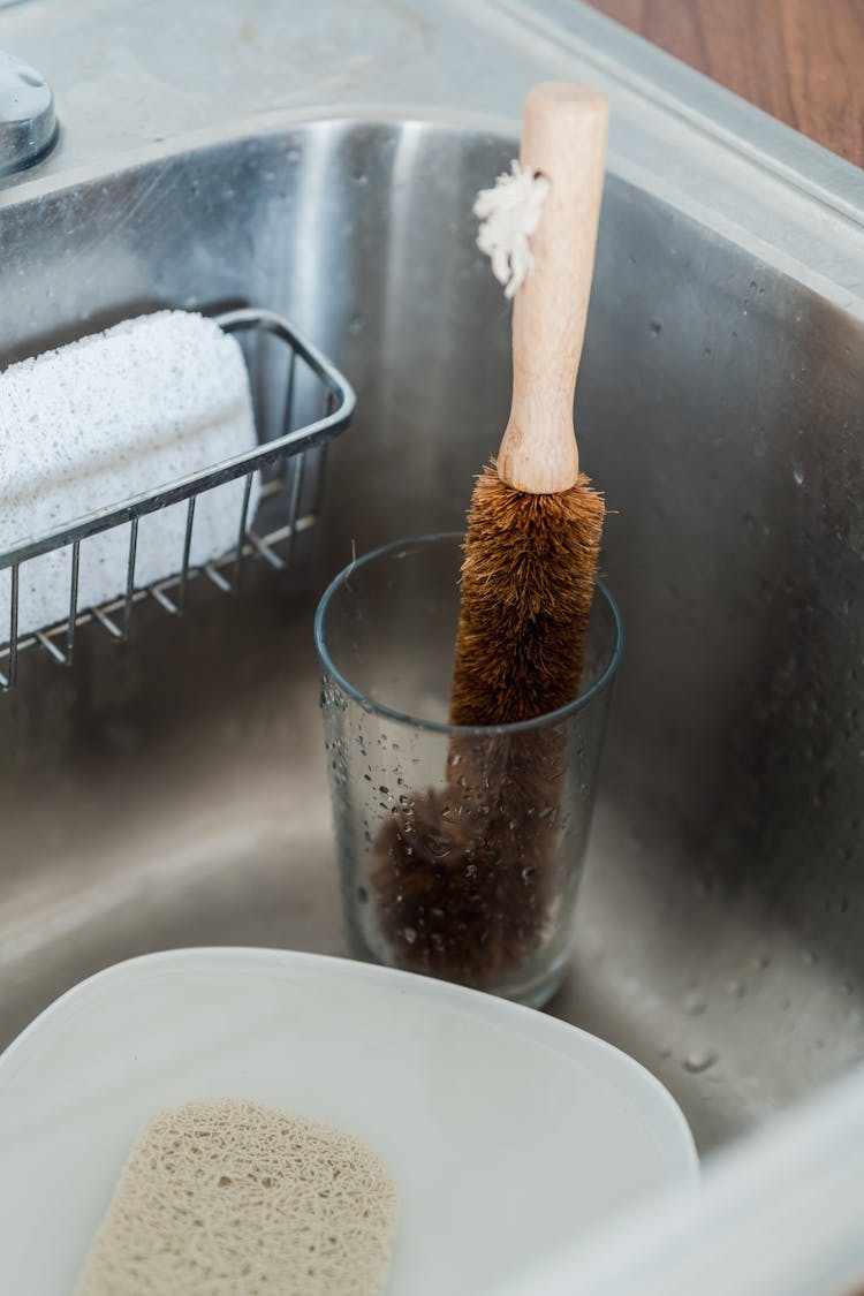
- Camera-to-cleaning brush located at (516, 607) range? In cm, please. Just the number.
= 62.9
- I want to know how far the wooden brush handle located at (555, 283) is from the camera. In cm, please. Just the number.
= 56.7
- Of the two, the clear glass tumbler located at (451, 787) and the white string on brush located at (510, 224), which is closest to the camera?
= white string on brush
